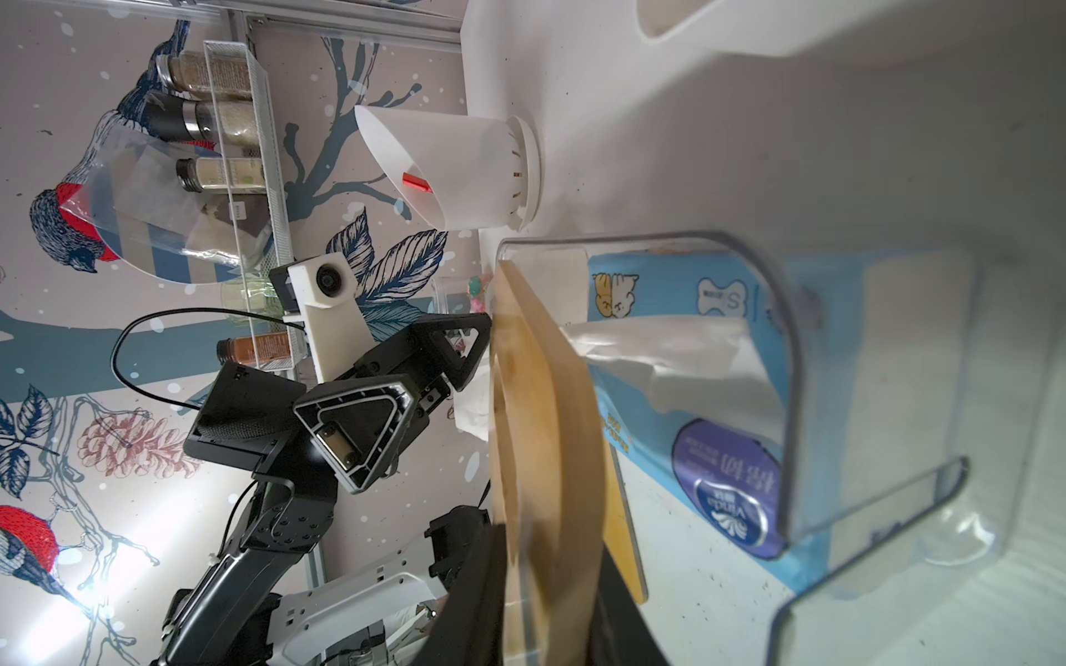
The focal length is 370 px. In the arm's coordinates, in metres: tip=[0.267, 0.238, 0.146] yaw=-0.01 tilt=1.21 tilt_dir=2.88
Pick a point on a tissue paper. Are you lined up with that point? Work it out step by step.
Tissue paper: pixel (720, 462)
Spot straight below the gripper: (753, 477)
Offset right in the image ~ -0.012 m
Offset up in the image ~ -0.002 m
Image right, in the arm's axes = (cos(yaw), sin(yaw)) = (cos(-0.01), sin(-0.01)) = (1.000, -0.010)
Image up, in the arm's axes = (-sin(yaw), cos(yaw)) = (0.010, 1.000)
Move = offset right * image right + offset up * image up = -0.012 * (1.000, -0.010) + (-0.002) * (0.010, 1.000) = (-0.012, -0.002) m
Target = tip + move = (0.267, 0.238) + (-0.012, -0.002) = (0.255, 0.236) m
Distance to move = sqrt((-0.012)**2 + (-0.002)**2) = 0.012 m
Lined up (within 0.02 m)? 0.012 < 0.02, so yes
